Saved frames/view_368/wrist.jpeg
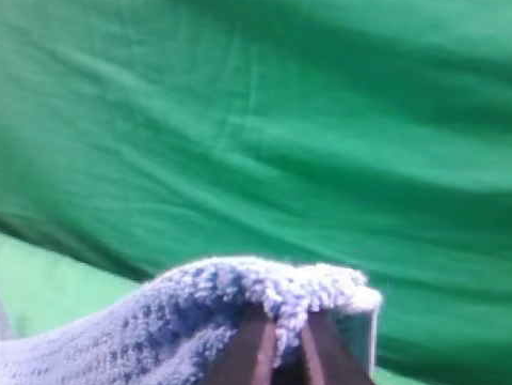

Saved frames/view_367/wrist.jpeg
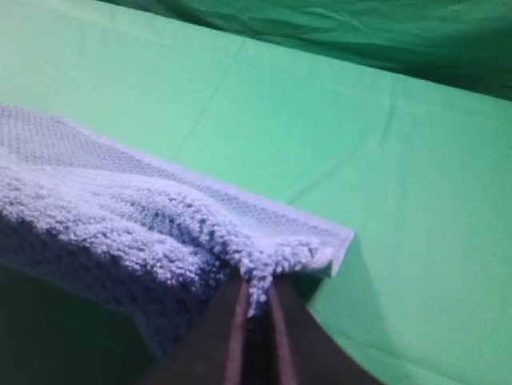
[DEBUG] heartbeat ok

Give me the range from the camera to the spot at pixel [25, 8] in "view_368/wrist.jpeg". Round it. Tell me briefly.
22 inches from the camera.
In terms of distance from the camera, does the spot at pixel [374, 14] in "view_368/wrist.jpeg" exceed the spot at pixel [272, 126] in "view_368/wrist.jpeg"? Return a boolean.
false
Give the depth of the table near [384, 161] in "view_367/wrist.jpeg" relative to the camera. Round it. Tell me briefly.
Looks like 22 inches.
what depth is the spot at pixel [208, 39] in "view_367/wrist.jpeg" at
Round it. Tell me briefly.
Estimated at 28 inches.
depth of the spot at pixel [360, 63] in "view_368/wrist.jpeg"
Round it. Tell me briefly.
Roughly 18 inches from the viewpoint.
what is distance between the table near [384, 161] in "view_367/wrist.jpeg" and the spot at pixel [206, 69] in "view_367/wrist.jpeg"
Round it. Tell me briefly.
They're about 11 inches apart.
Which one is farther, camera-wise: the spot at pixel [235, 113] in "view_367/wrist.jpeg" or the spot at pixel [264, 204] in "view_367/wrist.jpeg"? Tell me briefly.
The spot at pixel [235, 113] in "view_367/wrist.jpeg", by depth.
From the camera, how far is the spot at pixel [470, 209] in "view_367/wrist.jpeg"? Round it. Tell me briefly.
Estimated at 21 inches.
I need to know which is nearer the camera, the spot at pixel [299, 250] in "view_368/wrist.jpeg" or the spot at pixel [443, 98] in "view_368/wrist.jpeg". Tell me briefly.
I'd say the spot at pixel [443, 98] in "view_368/wrist.jpeg".
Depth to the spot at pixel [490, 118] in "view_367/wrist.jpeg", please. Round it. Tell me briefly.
Close to 23 inches.
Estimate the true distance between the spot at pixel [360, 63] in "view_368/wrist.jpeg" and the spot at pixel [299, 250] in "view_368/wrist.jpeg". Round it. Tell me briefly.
Roughly 8 inches.
